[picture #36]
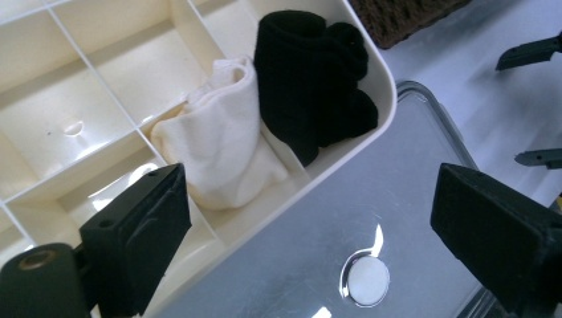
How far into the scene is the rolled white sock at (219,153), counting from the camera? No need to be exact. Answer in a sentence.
Judging by eye, the rolled white sock at (219,153) is 0.14 metres from the camera.
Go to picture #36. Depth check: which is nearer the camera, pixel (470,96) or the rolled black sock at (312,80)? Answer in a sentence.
Between pixel (470,96) and the rolled black sock at (312,80), the one that comes first in depth is the rolled black sock at (312,80).
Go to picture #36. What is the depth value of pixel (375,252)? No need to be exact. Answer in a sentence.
The distance from the camera to pixel (375,252) is 0.22 metres.
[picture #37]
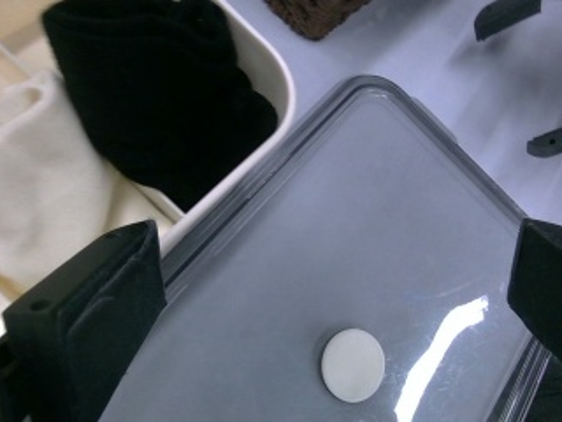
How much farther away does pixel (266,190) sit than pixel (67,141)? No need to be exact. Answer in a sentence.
Along the depth axis, pixel (266,190) lies beyond pixel (67,141) by 0.08 metres.
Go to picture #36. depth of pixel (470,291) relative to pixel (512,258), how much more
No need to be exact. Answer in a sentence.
How much farther pixel (470,291) is than pixel (512,258) from the camera: 0.19 metres.
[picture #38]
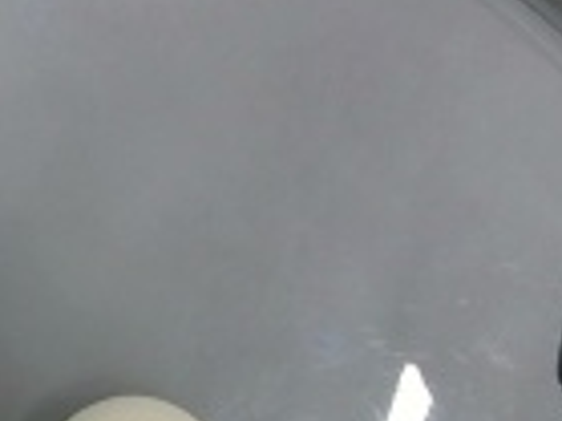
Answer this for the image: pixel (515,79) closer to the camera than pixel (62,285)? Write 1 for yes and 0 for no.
0
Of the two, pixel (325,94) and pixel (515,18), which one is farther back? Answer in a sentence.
Of pixel (325,94) and pixel (515,18), the one farther from the camera is pixel (515,18).
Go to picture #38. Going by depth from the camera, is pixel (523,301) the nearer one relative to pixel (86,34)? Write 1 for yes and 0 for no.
0
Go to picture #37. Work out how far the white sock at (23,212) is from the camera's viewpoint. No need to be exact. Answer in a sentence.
Measured from the camera, the white sock at (23,212) is 0.12 metres away.
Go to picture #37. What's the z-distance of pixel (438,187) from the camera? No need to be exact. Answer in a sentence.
From where the picture was taken, pixel (438,187) is about 0.23 metres away.
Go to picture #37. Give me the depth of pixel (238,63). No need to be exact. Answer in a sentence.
From where the picture was taken, pixel (238,63) is about 0.14 metres away.
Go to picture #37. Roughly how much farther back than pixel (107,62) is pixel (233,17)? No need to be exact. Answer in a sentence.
Taking pixel (107,62) as the reference, pixel (233,17) is farther away by 0.02 metres.
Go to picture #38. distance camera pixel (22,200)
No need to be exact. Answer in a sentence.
Pixel (22,200) has a depth from the camera of 0.14 metres.
